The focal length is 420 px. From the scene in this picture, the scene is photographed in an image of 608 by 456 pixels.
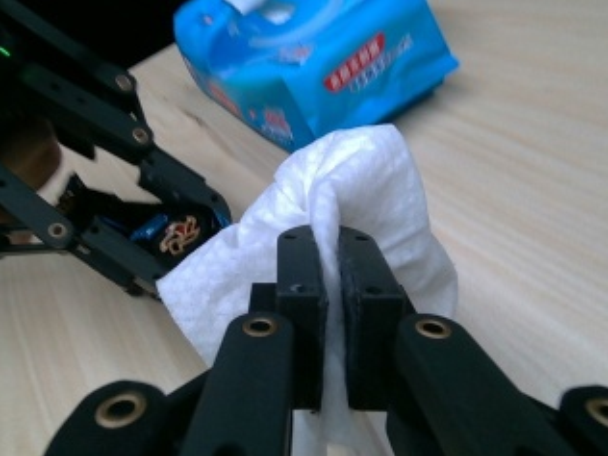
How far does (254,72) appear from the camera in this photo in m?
0.263

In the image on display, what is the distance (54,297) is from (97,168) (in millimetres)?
132

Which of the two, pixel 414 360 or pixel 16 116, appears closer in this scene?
pixel 414 360

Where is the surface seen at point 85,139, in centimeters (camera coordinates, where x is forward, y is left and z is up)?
(16.2, 8.7, 3.5)

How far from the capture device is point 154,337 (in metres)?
0.212

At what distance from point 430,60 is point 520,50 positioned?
8.7 cm

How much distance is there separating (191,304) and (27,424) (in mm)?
168

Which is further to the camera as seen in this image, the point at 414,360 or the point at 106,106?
the point at 106,106

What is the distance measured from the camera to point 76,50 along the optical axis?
0.155 m

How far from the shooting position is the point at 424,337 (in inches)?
2.56

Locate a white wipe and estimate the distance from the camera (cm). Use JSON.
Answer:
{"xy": [354, 191], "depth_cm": 9.4}

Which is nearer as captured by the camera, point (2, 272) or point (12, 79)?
point (12, 79)

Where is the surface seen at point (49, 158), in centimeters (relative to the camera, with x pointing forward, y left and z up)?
(18.3, 11.6, 3.2)

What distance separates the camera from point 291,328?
6.6 centimetres

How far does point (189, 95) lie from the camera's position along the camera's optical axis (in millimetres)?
392

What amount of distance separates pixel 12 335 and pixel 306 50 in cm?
24.3

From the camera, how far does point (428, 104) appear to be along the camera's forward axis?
0.288 m

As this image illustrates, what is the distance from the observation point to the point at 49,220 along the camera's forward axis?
0.138 metres
